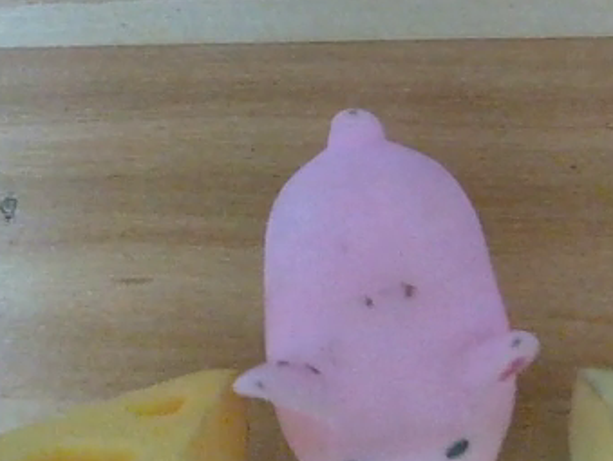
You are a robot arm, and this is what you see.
1. For the pink pig seen at (384, 315) and the surface at (566, 125), which is farther from the camera?
The surface at (566, 125).
2. Which has the lower depth value, the surface at (29, 219) or the surface at (331, 208)?
The surface at (331, 208).
3. What distance separates the surface at (380, 402) from the camera? (in centimeters)
7.5 cm.
4. For this image, determine the depth of the surface at (2, 282). (in centimeters)
11.8 cm.
5. How far is the surface at (559, 20) from where the picture was taken? (in centimeters)
11.8 cm.
6. How far away does the surface at (295, 80) sit from the point where this was shot? (in centimeters)
12.2 cm.
7. Report the point-to-point distance between the surface at (29, 219) and the pink pig seen at (384, 315). (in centimeters)
6.9 cm.
8. What's the spatial distance between the surface at (559, 20) and the surface at (566, 125)? (in centimeters)
2.1 cm.
